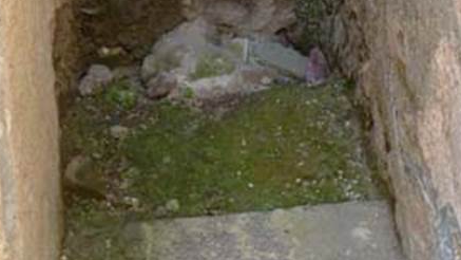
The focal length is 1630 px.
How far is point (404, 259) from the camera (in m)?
3.076
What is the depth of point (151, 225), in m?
3.156
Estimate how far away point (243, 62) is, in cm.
371.5
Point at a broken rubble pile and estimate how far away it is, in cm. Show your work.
Location: (222, 63)
Opposite edges: (142, 63), (324, 63)
Apparent size = 324 - 142 = 182 px
Actual size ≈ 41.7 cm
Distance = focal length × actual size / apparent size = 1630 × 41.7 / 182 = 373.5 cm
